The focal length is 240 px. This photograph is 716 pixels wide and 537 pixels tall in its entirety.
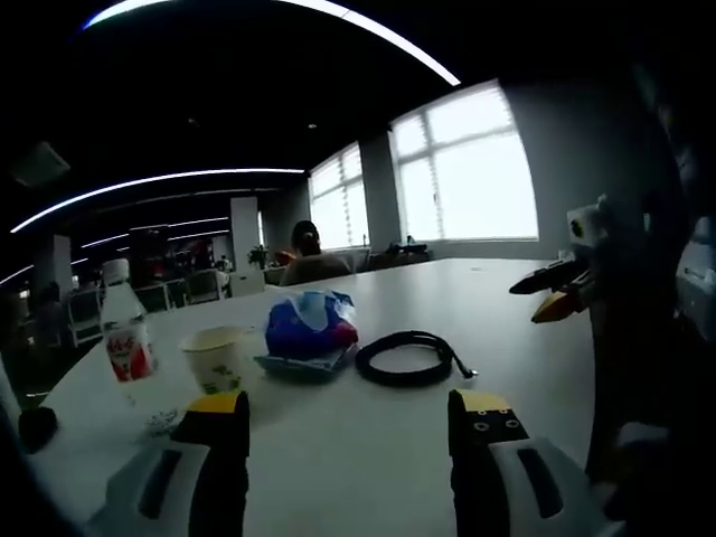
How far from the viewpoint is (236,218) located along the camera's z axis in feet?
16.491

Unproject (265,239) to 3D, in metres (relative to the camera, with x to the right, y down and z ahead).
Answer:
(-2.140, -1.062, 5.385)

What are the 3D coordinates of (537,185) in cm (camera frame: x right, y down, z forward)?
(168.1, -90.6, 153.8)

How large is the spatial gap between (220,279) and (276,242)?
8.831ft

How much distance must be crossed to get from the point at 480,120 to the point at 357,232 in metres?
2.679

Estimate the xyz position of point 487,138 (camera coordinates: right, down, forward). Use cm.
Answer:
(140.7, -154.1, 185.5)

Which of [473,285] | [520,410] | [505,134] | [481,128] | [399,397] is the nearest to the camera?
[520,410]

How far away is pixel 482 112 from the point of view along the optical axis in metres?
1.791

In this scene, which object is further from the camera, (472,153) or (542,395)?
(472,153)

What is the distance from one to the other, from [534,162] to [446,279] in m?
1.787

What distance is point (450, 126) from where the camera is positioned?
7.166 feet

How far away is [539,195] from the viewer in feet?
5.074

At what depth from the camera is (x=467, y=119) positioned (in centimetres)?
197.4

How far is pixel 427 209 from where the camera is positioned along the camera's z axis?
108.37 inches

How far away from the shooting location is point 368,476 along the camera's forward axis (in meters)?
0.127

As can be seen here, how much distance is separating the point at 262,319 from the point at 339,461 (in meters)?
0.493

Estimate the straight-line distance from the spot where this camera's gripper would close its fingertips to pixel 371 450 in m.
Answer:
0.088

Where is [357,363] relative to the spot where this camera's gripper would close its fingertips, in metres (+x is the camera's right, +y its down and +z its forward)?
(0.007, 0.053, 0.173)

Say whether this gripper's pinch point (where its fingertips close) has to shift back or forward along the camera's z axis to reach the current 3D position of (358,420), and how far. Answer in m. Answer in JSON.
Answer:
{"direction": "forward", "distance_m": 0.071}

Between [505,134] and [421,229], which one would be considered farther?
[421,229]

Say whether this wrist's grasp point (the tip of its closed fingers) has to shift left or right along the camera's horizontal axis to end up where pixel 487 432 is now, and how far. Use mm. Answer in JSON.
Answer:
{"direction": "right", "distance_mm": 51}

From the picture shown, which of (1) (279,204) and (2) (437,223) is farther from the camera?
(1) (279,204)

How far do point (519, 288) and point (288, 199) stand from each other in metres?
5.944

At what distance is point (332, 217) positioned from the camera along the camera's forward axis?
178.59 inches

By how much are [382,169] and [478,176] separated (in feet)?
4.962

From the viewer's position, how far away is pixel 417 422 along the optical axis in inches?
7.09

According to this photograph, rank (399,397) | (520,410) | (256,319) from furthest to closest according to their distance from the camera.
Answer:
(256,319)
(399,397)
(520,410)
